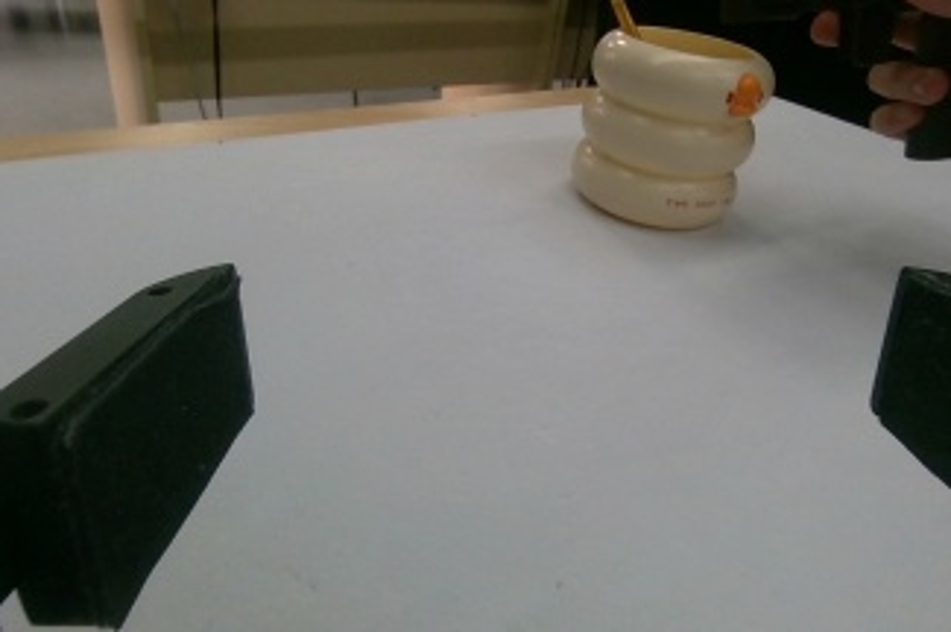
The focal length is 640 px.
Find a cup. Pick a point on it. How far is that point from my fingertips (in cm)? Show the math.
Where the fingertips would meet: pixel (551, 292), depth ≈ 11.2 cm
Cup: pixel (686, 83), depth ≈ 32.8 cm
Ahead = object depth − fingertip depth = 32.8 − 11.2 = 21.6 cm
Right of the fingertips ≈ 8.9 cm
Down from the fingertips ≈ -10.5 cm
Total distance = √(ahead² + right² + down²) = √(21.6² + 8.9² + (-10.5)²) = 25.6 cm
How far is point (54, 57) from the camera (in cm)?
265.2
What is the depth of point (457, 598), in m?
0.17
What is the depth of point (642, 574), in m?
0.18
